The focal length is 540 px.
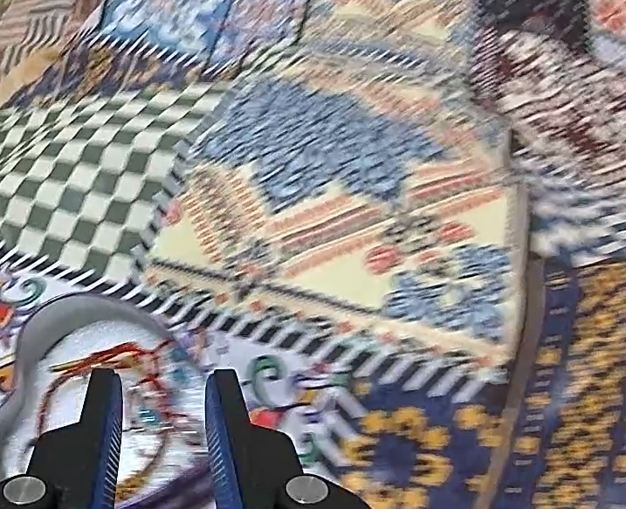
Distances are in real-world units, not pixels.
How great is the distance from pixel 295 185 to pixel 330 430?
11.3 cm

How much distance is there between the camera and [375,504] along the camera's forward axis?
0.631 ft

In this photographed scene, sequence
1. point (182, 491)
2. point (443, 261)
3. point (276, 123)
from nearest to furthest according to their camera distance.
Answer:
point (182, 491) → point (443, 261) → point (276, 123)

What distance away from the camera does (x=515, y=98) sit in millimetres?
454

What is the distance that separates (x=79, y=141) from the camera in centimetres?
28.6

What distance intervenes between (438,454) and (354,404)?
0.130 ft

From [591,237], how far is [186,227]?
0.682 feet

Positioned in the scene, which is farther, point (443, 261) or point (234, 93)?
point (234, 93)

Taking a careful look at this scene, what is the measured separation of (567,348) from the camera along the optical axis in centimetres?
20.3

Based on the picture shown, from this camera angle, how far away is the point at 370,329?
0.696 ft

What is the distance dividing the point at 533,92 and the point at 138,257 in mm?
401

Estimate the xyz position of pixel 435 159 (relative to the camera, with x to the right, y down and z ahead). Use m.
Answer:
(0.065, -0.048, 0.275)

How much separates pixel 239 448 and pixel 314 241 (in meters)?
0.151

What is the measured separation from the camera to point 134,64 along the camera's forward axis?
477 millimetres

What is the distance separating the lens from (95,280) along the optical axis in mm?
254

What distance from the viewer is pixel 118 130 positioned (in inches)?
11.31

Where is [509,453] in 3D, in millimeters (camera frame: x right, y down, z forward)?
(82, 75, 193)

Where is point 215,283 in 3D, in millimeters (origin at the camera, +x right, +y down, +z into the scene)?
(-44, 13, 238)

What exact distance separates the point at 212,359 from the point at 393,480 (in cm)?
9.4

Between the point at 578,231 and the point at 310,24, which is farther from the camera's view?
the point at 310,24

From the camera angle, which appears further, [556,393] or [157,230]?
[157,230]

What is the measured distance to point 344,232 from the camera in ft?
0.785

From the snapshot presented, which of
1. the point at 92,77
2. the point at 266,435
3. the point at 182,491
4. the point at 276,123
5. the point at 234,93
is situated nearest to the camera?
the point at 266,435
